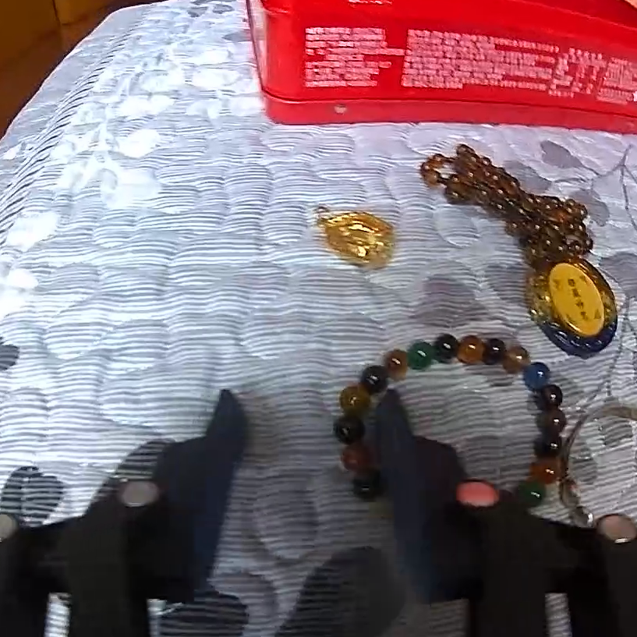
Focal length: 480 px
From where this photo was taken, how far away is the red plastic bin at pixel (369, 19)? 17.2 cm.
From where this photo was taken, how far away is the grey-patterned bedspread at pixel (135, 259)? 15.8 cm.
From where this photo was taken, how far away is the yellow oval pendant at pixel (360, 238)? 16.0 cm.
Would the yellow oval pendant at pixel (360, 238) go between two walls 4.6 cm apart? Yes
